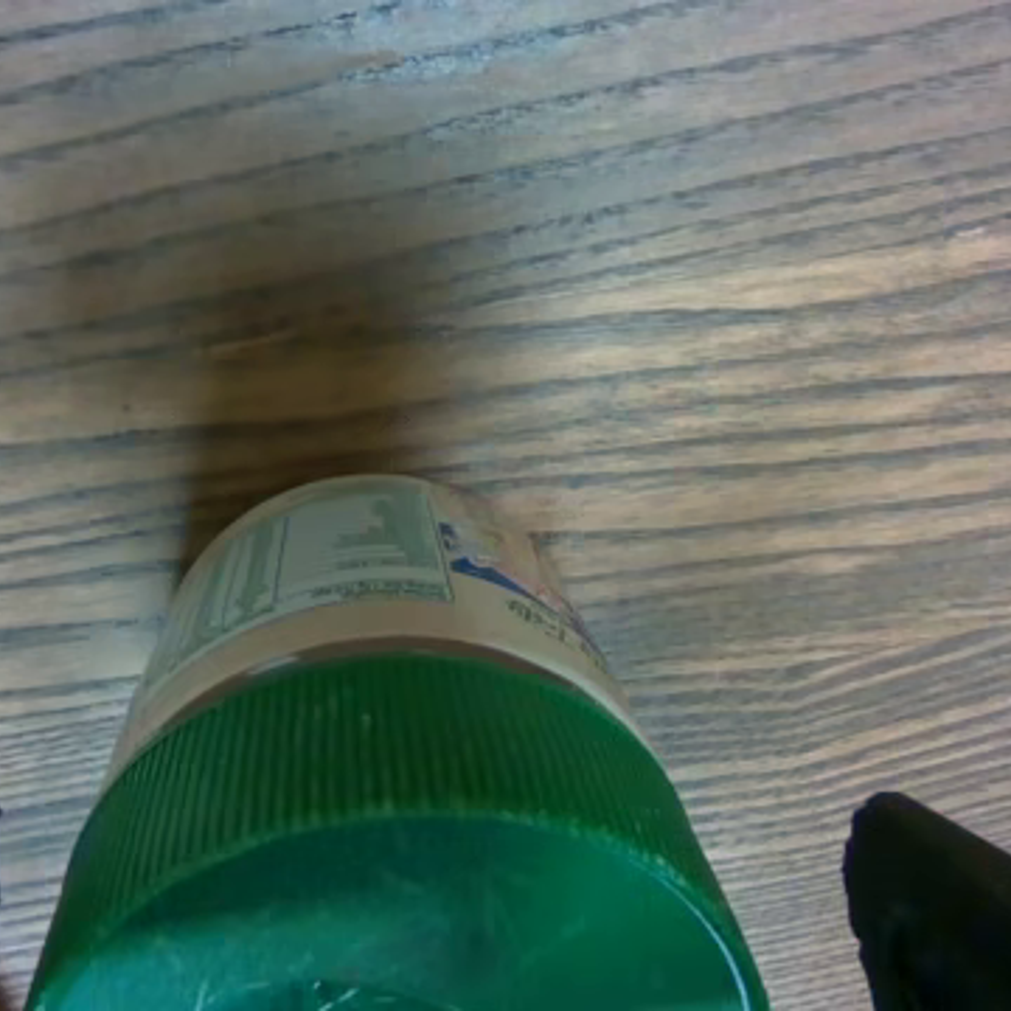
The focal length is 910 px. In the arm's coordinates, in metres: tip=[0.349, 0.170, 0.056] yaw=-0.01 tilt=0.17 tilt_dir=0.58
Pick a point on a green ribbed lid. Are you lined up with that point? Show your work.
Green ribbed lid: pixel (397, 841)
Going straight down, the gripper lands at: (389, 590)
Gap right in the picture ≈ -0.006 m
Gap up in the picture ≈ 0.017 m (measured parallel to the ground, though from here the point appears below the landing spot)
Picture right, in the arm's axes = (cos(yaw), sin(yaw)) = (cos(-0.01), sin(-0.01)) = (1.000, -0.010)
Picture up, in the arm's axes = (-sin(yaw), cos(yaw)) = (0.010, 1.000)
Move = gap right × picture right + gap up × picture up = -0.006 × (1.000, -0.010) + 0.017 × (0.010, 1.000) = (-0.006, 0.017) m
Goal = tip + move = (0.349, 0.170) + (-0.006, 0.017) = (0.343, 0.187) m
Distance to move = √((-0.006)² + 0.017²) = 0.018 m
Lined up (within 0.02 m)? 0.018 < 0.02, so yes
